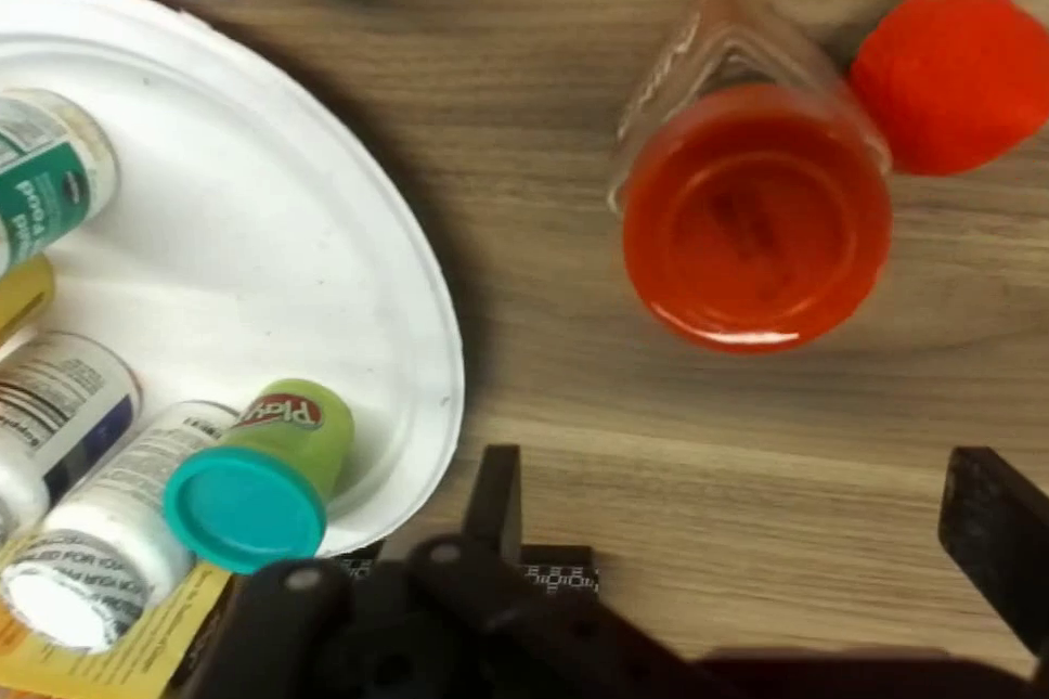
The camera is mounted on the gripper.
From the image, the width of the cap at (x=758, y=198) is estimated at four centimetres.
Going straight from the white plate at (x=251, y=274) to the green label at (x=40, y=190) covers six centimetres.
Looking at the white plate and the cap at (x=758, y=198), the camera sits closer to the cap.
